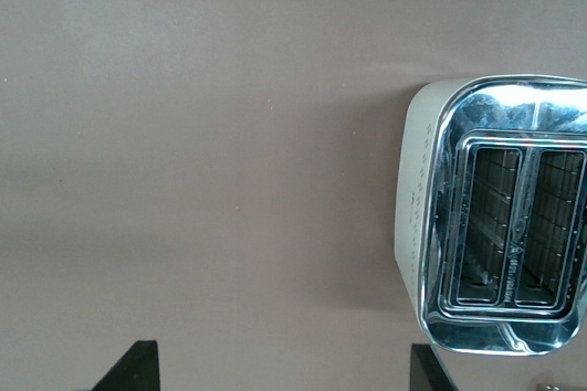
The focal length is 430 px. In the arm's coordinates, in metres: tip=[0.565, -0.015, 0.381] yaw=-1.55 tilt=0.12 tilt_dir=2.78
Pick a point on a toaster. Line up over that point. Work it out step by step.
Toaster: pixel (509, 157)
Spot straight below the gripper: (318, 176)
Error right in the image ≈ 0.166 m
Error up in the image ≈ 0.046 m
Image right, in the arm's axes = (cos(yaw), sin(yaw)) = (cos(-1.55), sin(-1.55)) = (0.021, -1.000)
Image up, in the arm's axes = (-sin(yaw), cos(yaw)) = (1.000, 0.021)
Move = error right × image right + error up × image up = 0.166 × (0.021, -1.000) + 0.046 × (1.000, 0.021) = (0.049, -0.165) m
New position = tip + move = (0.565, -0.015) + (0.049, -0.165) = (0.614, -0.180) m
Distance to move = √(0.049² + (-0.165)²) = 0.172 m
Lined up to begin with (within 0.02 m)? 0.172 ≥ 0.02, so no
